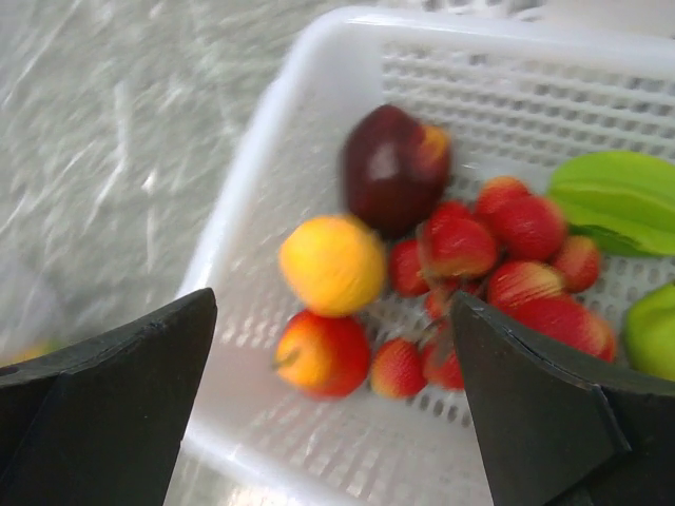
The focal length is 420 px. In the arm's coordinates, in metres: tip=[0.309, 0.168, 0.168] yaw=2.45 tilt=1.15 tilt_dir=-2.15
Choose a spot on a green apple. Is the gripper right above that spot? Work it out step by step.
Green apple: at (650, 318)
Where the gripper would land: (391, 331)
Offset right in the picture ≈ 0.146 m
Offset up in the picture ≈ 0.002 m
Picture right, in the arm's axes = (cos(yaw), sin(yaw)) = (cos(2.45), sin(2.45)) = (-0.770, 0.638)
Picture up, in the arm's axes = (-sin(yaw), cos(yaw)) = (-0.638, -0.770)
Move = offset right × picture right + offset up × picture up = 0.146 × (-0.770, 0.638) + 0.002 × (-0.638, -0.770) = (-0.114, 0.092) m
Goal = tip + move = (0.309, 0.168) + (-0.114, 0.092) = (0.195, 0.260) m
Length of the move = √((-0.114)² + 0.092²) = 0.146 m
Lined up (within 0.02 m)? 0.146 ≥ 0.02, so no
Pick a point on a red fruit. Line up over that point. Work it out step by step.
Red fruit: at (577, 258)
Where the gripper would land: (391, 331)
Offset right in the picture ≈ 0.115 m
Offset up in the picture ≈ 0.038 m
Picture right, in the arm's axes = (cos(yaw), sin(yaw)) = (cos(2.45), sin(2.45)) = (-0.770, 0.638)
Picture up, in the arm's axes = (-sin(yaw), cos(yaw)) = (-0.638, -0.770)
Move = offset right × picture right + offset up × picture up = 0.115 × (-0.770, 0.638) + 0.038 × (-0.638, -0.770) = (-0.113, 0.044) m
Goal = tip + move = (0.309, 0.168) + (-0.113, 0.044) = (0.196, 0.212) m
Length of the move = √((-0.113)² + 0.044²) = 0.121 m
Lined up already (within 0.02 m)? 0.121 ≥ 0.02, so no
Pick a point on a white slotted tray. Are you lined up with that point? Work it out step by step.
White slotted tray: at (528, 97)
Where the gripper would land: (391, 331)
Offset right in the picture ≈ 0.094 m
Offset up in the picture ≈ 0.131 m
Picture right, in the arm's axes = (cos(yaw), sin(yaw)) = (cos(2.45), sin(2.45)) = (-0.770, 0.638)
Picture up, in the arm's axes = (-sin(yaw), cos(yaw)) = (-0.638, -0.770)
Move = offset right × picture right + offset up × picture up = 0.094 × (-0.770, 0.638) + 0.131 × (-0.638, -0.770) = (-0.156, -0.041) m
Goal = tip + move = (0.309, 0.168) + (-0.156, -0.041) = (0.153, 0.127) m
Length of the move = √((-0.156)² + (-0.041)²) = 0.161 m
Lined up (within 0.02 m)? 0.161 ≥ 0.02, so no
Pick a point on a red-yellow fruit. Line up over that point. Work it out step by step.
Red-yellow fruit: at (519, 281)
Where the gripper would land: (391, 331)
Offset right in the picture ≈ 0.077 m
Offset up in the picture ≈ 0.020 m
Picture right, in the arm's axes = (cos(yaw), sin(yaw)) = (cos(2.45), sin(2.45)) = (-0.770, 0.638)
Picture up, in the arm's axes = (-sin(yaw), cos(yaw)) = (-0.638, -0.770)
Move = offset right × picture right + offset up × picture up = 0.077 × (-0.770, 0.638) + 0.020 × (-0.638, -0.770) = (-0.072, 0.034) m
Goal = tip + move = (0.309, 0.168) + (-0.072, 0.034) = (0.237, 0.202) m
Length of the move = √((-0.072)² + 0.034²) = 0.080 m
Lined up already (within 0.02 m)? 0.080 ≥ 0.02, so no
